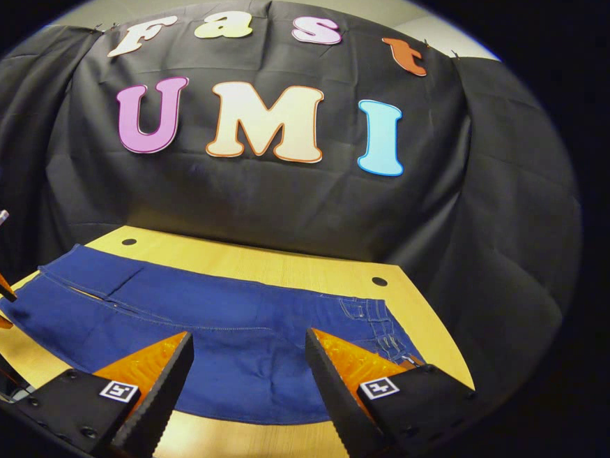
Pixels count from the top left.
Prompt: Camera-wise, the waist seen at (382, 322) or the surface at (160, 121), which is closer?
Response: the waist seen at (382, 322)

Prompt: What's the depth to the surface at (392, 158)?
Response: 69.0 centimetres

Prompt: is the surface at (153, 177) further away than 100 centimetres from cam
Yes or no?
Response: no

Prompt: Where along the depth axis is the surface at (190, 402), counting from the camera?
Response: 17.5 centimetres

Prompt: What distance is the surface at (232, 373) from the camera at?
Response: 24.9 centimetres

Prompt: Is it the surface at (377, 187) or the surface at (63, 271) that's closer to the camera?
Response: the surface at (63, 271)

